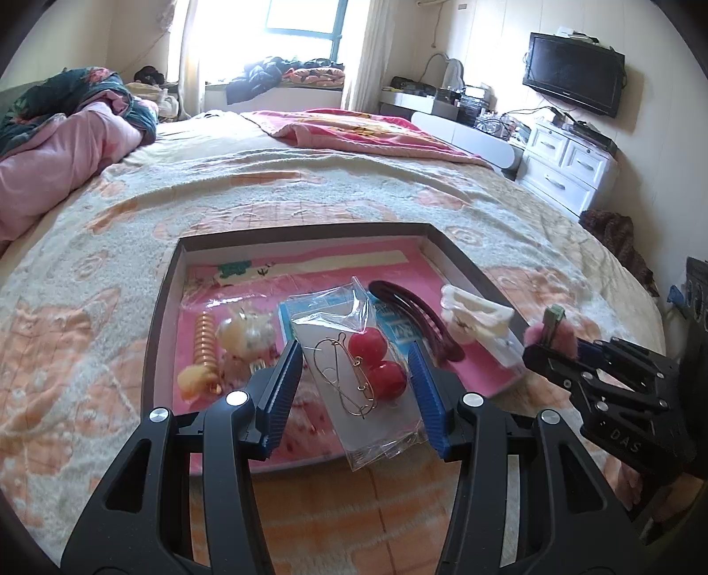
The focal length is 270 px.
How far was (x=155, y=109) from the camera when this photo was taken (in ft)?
2.608

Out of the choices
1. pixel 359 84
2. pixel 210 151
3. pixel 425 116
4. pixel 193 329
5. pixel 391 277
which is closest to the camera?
pixel 193 329

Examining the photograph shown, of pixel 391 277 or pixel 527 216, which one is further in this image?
pixel 527 216

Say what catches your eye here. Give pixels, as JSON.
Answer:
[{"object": "clear earring packet", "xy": [360, 376]}]

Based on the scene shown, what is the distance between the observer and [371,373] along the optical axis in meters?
0.105

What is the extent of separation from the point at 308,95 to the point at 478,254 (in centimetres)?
266.6

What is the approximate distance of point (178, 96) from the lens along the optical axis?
1.520m

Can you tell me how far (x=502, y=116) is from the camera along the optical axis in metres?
1.582

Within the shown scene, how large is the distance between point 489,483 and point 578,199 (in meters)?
1.629

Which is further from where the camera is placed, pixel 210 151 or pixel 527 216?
pixel 210 151

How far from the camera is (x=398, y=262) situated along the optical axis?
31.9 centimetres

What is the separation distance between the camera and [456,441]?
2.39 inches

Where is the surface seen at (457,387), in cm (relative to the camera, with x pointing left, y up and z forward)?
(-3.6, -3.6, 8.3)

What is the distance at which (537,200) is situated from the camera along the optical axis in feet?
2.359

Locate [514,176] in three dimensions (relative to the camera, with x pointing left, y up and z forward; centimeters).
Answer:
(-102.8, 67.3, 142.2)

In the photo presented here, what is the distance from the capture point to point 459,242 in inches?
15.20

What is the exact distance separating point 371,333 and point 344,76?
3.006 metres

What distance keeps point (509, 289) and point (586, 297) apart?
19.9 centimetres
